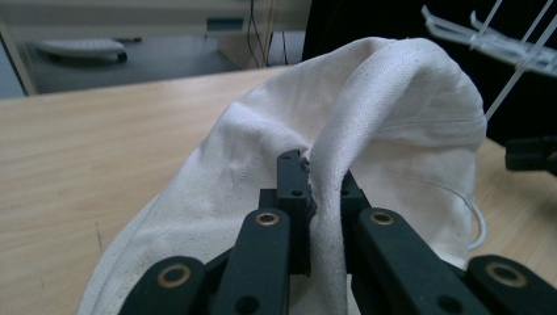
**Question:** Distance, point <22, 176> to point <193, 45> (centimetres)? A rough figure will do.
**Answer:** approx. 204 cm

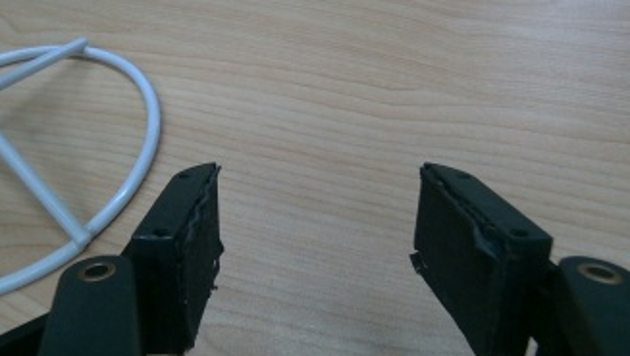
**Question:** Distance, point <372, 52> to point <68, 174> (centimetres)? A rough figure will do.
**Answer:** approx. 15 cm

